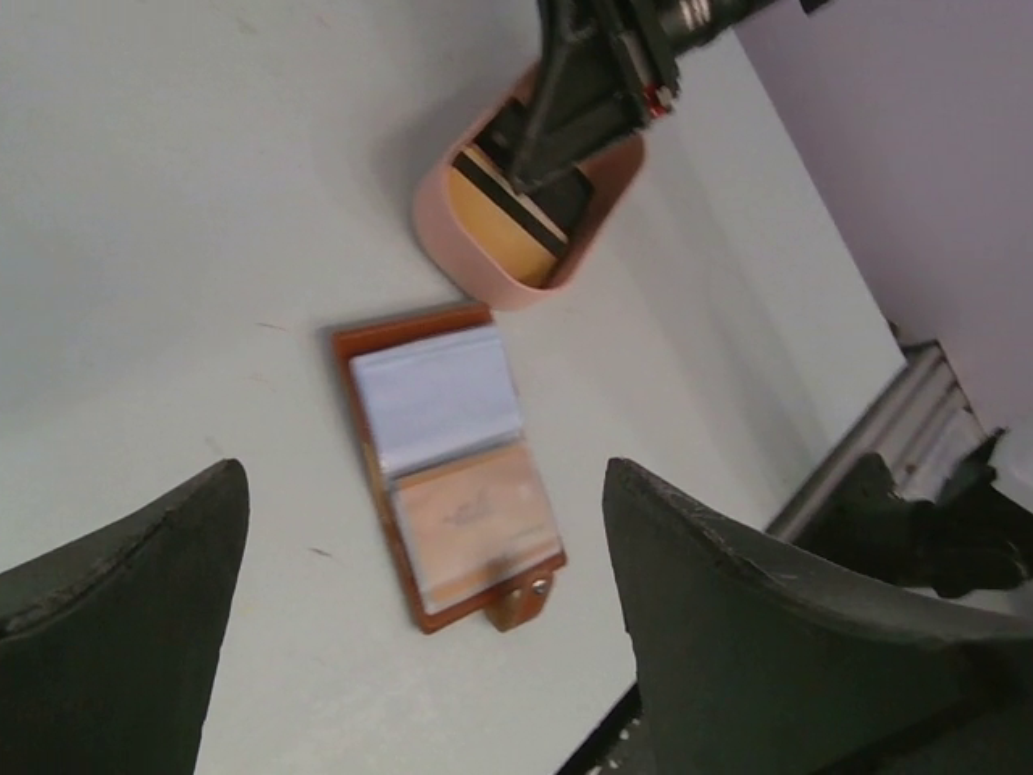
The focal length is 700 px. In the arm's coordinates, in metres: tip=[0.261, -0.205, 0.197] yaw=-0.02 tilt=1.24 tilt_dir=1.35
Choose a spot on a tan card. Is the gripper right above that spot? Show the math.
Tan card: pixel (472, 509)
Spot straight below the gripper: (213, 545)
Gap right in the picture ≈ 0.132 m
Gap up in the picture ≈ 0.024 m
Picture right, in the arm's axes = (cos(yaw), sin(yaw)) = (cos(-0.02), sin(-0.02)) = (1.000, -0.020)
Picture up, in the arm's axes = (-sin(yaw), cos(yaw)) = (0.020, 1.000)
Move = gap right * picture right + gap up * picture up = 0.132 * (1.000, -0.020) + 0.024 * (0.020, 1.000) = (0.132, 0.021) m
Goal = tip + move = (0.261, -0.205) + (0.132, 0.021) = (0.393, -0.184) m
Distance to move = sqrt(0.132^2 + 0.021^2) = 0.134 m
Lined up (within 0.02 m)? 0.134 >= 0.02, so no
